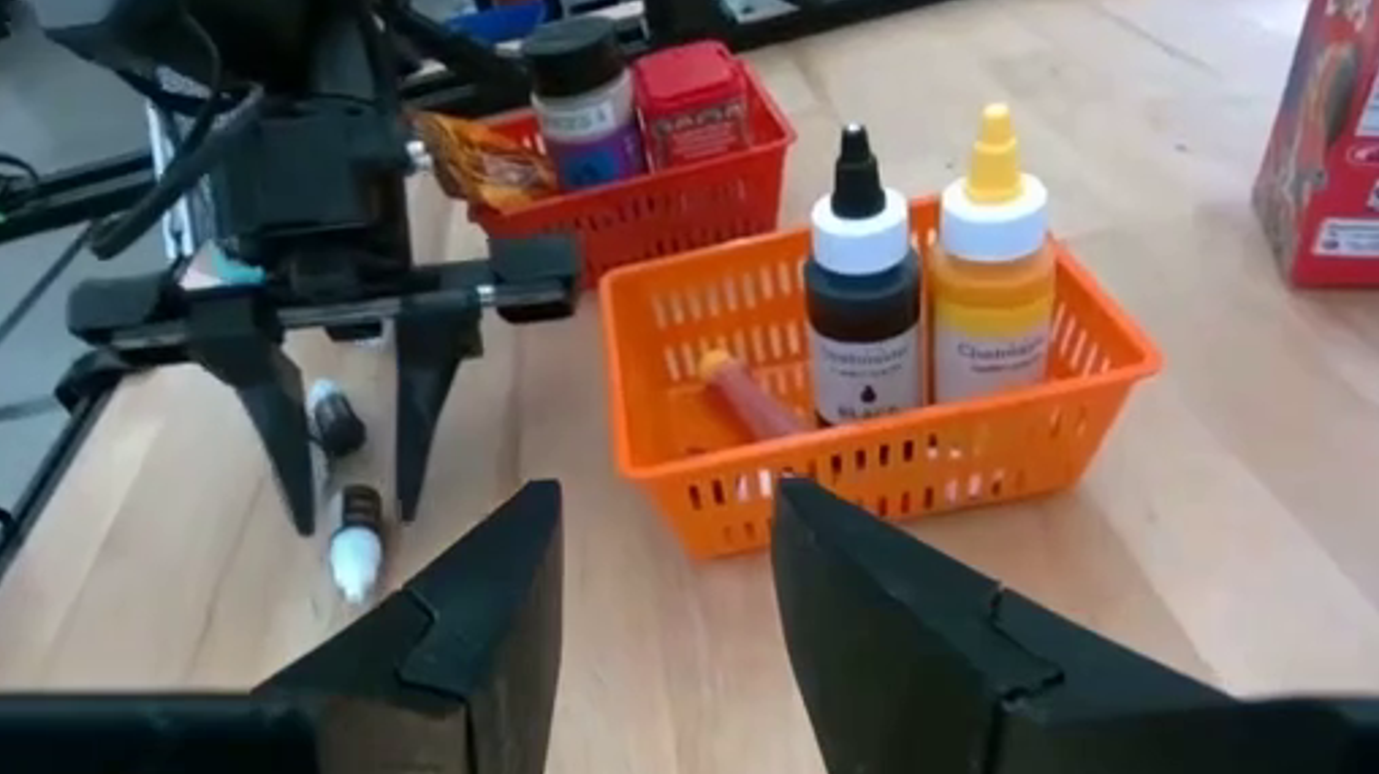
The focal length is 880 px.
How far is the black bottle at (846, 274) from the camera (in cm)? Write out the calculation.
True size ≈ 3.2 cm
Endpoints: (807, 277), (918, 270)
Size in the image = √((918 − 807)² + (277 − 270)²) = 111 px
Depth = focal length × true size ÷ size in the image = 880 × 3.2 ÷ 111 = 25.4 cm
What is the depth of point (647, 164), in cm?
42.1
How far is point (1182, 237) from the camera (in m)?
0.363
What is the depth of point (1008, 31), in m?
0.558
